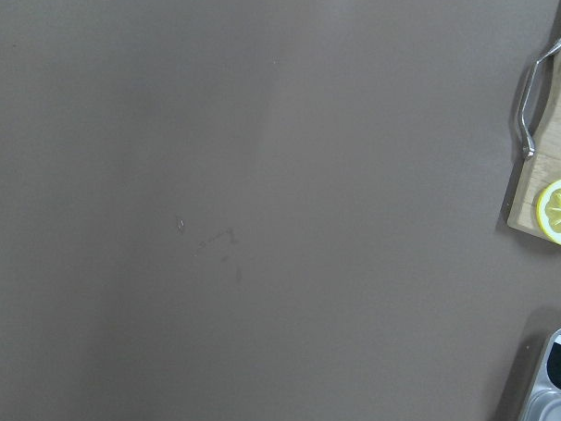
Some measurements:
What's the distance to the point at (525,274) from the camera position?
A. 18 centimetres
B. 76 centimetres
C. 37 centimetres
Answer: C.
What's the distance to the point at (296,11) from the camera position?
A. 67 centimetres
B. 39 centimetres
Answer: B.
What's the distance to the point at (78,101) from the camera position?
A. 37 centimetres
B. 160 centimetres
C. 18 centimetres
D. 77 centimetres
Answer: A.
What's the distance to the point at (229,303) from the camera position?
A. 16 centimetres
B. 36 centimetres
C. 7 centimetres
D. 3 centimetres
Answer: B.
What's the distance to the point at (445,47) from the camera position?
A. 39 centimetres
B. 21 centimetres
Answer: A.
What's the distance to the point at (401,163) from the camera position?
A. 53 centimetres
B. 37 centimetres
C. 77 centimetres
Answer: B.
